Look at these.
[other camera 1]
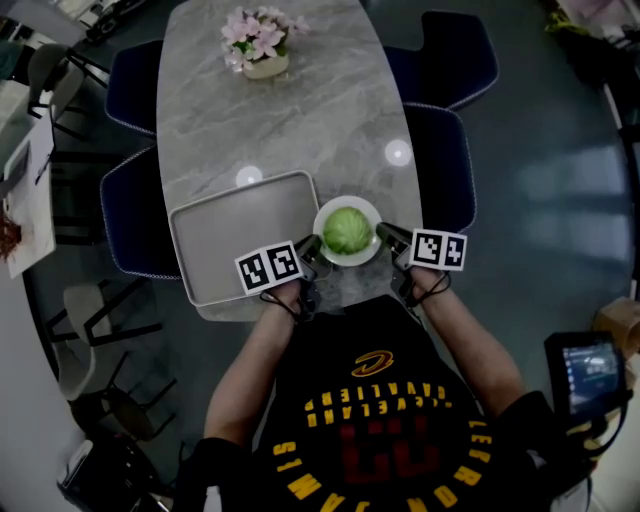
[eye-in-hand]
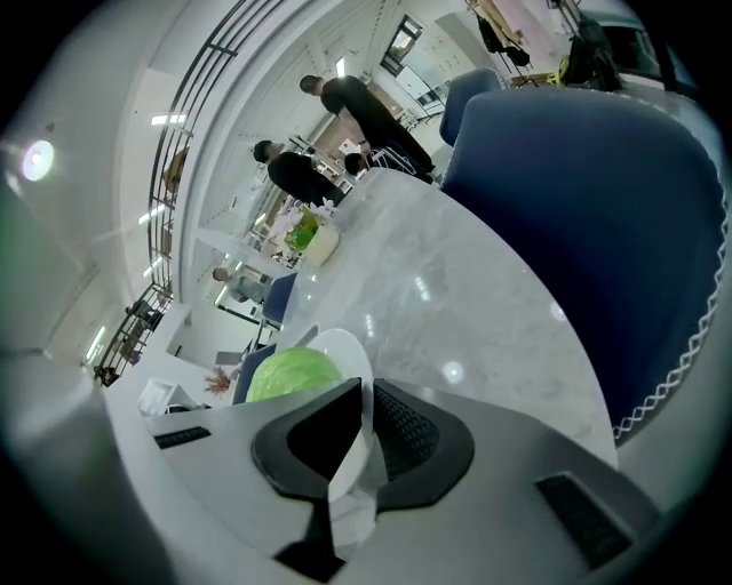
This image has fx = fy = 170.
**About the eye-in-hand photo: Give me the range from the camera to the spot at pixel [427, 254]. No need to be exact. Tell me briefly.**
0.21 metres or so.

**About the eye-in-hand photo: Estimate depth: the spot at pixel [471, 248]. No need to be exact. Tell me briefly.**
I'd say 0.16 metres.

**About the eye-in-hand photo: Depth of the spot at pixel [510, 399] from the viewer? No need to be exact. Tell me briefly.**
I'd estimate 0.09 metres.

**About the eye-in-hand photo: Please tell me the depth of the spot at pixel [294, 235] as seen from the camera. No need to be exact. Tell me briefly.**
0.46 metres.

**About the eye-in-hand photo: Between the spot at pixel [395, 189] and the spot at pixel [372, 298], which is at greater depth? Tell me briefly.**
The farther one is the spot at pixel [395, 189].

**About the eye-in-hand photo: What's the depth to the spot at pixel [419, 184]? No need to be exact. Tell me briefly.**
Estimated at 0.30 metres.

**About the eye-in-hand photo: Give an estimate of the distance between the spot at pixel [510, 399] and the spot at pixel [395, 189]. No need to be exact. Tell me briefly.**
0.45 metres or so.

